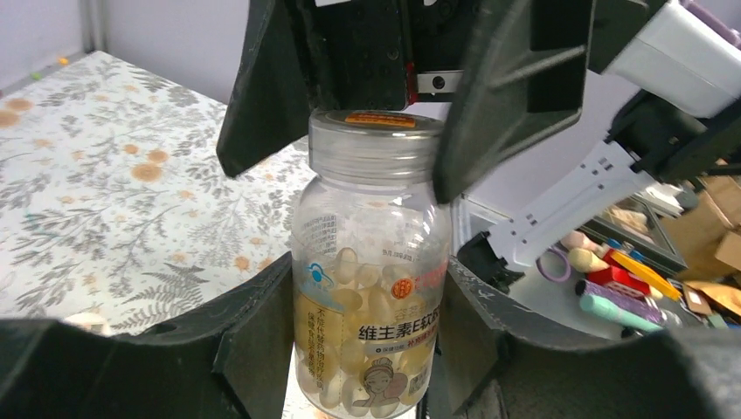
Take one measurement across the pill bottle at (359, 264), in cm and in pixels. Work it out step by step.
Physical span ≈ 4.6 cm
Endpoints: (293, 264), (446, 264)
Span in the image = 446 − 293 = 153 px
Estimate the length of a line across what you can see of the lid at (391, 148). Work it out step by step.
Physical span ≈ 3.4 cm
Endpoints: (308, 142), (436, 152)
Span in the image = √((436 − 308)² + (152 − 142)²) = 128 px
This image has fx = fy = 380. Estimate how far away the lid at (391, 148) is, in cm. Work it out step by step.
Distance from the camera = focal length × physical span ÷ span in the image = 380 × 3.4 ÷ 128 = 10.1 cm
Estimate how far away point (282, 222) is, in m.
0.605
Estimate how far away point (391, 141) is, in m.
0.092
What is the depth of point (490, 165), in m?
0.112
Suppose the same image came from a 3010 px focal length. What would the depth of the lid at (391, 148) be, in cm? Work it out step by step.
Distance from the camera = focal length × physical span ÷ span in the image = 3010 × 3.4 ÷ 128 = 80.0 cm
